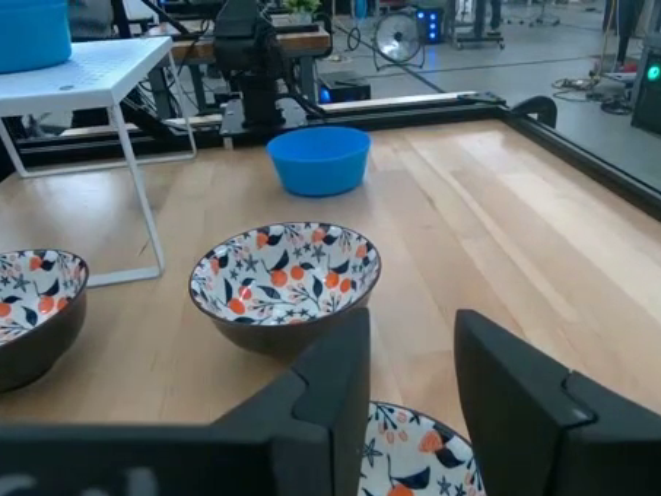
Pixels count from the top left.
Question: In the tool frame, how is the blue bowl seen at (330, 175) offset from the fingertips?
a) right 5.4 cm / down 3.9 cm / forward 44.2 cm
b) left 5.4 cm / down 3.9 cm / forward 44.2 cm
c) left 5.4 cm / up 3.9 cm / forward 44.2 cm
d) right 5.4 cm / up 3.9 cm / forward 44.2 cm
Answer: b)

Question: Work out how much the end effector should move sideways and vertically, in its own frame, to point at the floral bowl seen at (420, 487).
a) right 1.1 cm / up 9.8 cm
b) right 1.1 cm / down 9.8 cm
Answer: b)

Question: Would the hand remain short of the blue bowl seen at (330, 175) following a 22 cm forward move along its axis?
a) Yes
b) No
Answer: a)

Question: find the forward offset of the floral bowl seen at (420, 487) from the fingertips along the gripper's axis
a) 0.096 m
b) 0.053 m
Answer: b)

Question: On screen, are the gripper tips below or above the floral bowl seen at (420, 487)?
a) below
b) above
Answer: b)

